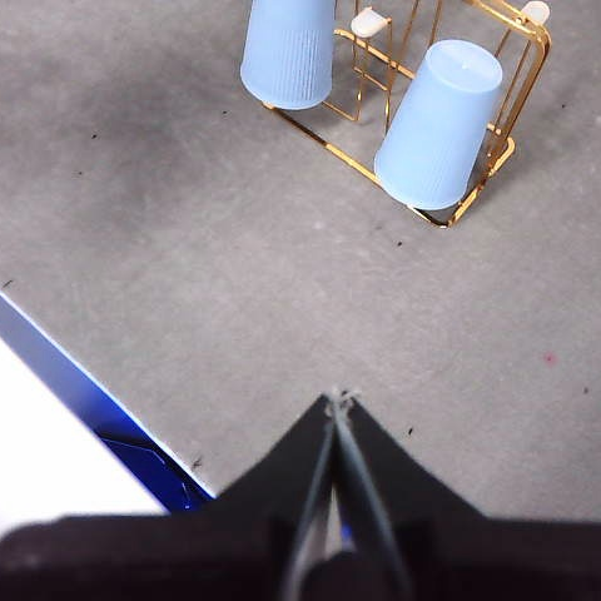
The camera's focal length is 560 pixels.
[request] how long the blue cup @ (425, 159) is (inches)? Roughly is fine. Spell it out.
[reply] Five inches
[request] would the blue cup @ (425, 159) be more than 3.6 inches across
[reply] No
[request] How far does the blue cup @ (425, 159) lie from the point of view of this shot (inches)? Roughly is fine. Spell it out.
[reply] Sixteen inches
